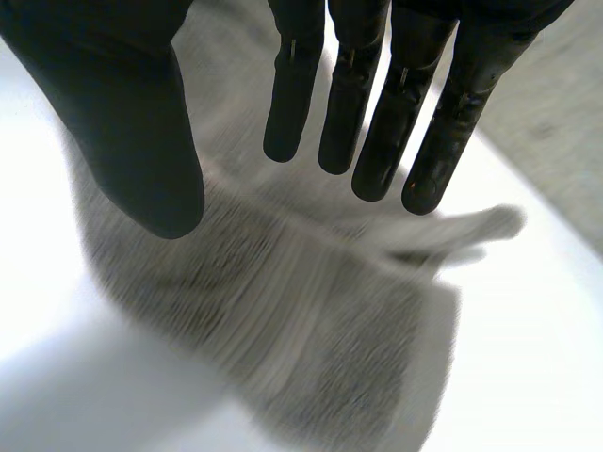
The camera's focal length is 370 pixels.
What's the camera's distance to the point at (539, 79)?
585 millimetres
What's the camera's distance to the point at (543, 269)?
490 millimetres
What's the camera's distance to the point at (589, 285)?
518 millimetres
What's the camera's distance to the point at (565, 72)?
562 millimetres
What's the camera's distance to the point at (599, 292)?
519 millimetres
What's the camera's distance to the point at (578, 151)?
575 millimetres
